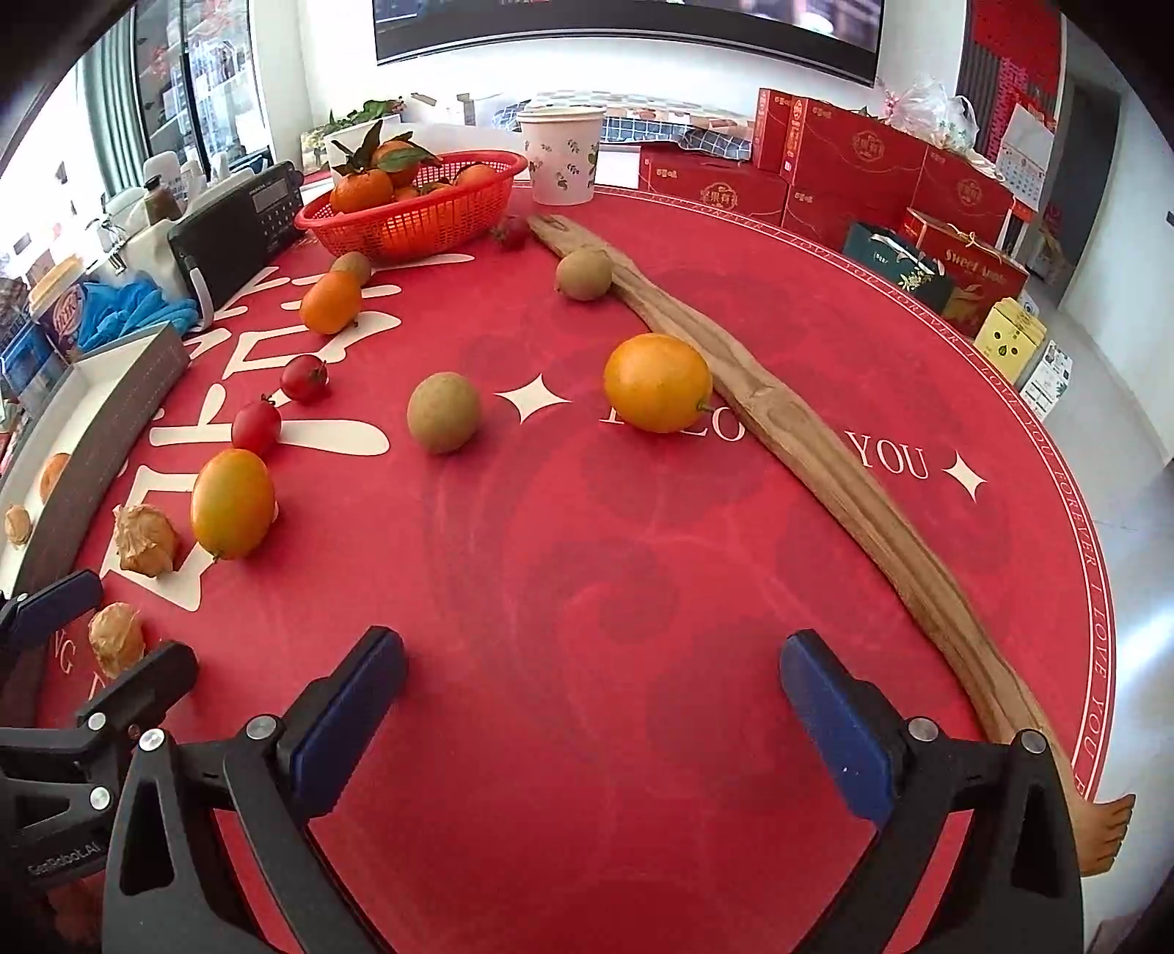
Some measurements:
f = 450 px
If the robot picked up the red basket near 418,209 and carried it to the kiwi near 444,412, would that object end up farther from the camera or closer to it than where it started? closer
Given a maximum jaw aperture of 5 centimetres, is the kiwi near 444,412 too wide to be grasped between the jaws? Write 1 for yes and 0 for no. 0
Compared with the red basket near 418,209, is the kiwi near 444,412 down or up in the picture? down
